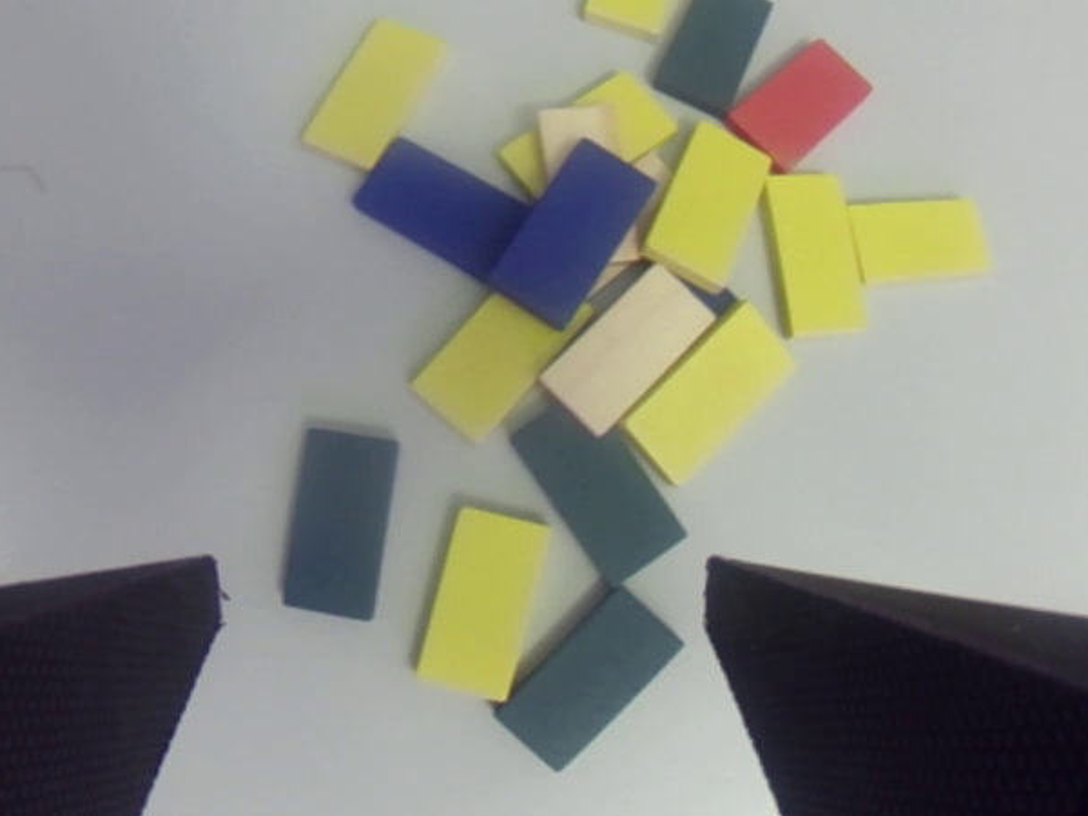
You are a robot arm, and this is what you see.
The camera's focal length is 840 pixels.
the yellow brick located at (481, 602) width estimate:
0.021 m
